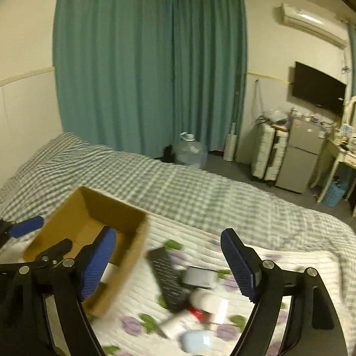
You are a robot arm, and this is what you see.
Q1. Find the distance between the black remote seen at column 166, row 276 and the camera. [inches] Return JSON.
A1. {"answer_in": 12}

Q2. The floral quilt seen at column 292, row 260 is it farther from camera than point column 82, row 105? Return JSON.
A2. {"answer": false}

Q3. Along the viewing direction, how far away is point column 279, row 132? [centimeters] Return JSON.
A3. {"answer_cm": 136}

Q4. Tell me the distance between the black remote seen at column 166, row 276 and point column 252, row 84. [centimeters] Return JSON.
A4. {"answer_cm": 202}

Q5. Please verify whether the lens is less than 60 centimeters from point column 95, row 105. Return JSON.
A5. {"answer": false}

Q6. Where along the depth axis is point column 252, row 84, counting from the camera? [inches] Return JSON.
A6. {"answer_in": 63}

